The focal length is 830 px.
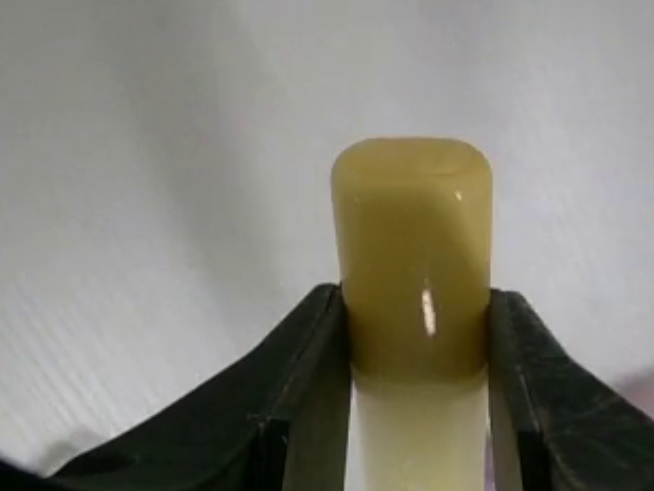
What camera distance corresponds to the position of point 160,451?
0.08m

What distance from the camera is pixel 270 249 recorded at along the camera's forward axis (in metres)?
0.28

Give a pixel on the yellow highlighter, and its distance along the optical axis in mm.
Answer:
(412,249), 120 mm

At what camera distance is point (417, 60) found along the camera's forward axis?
0.864ft

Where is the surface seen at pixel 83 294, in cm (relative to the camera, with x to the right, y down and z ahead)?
(-7.5, 1.5, 27.5)

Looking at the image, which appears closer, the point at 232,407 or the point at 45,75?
the point at 232,407

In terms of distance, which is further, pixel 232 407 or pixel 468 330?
pixel 468 330

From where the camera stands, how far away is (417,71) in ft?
0.87

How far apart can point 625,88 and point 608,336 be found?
0.09 meters

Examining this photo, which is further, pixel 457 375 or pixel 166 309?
pixel 166 309

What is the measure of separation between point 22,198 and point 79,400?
69mm

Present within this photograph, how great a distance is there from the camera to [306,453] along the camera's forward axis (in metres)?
0.10

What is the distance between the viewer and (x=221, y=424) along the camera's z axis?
0.291 ft

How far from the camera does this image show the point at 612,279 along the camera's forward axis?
29.6 cm

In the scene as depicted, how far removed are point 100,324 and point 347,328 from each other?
0.16m

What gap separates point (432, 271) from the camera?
0.12m

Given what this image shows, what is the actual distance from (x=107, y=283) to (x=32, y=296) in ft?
0.07

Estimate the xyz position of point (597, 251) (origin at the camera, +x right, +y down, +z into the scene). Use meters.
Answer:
(0.098, 0.002, 0.292)
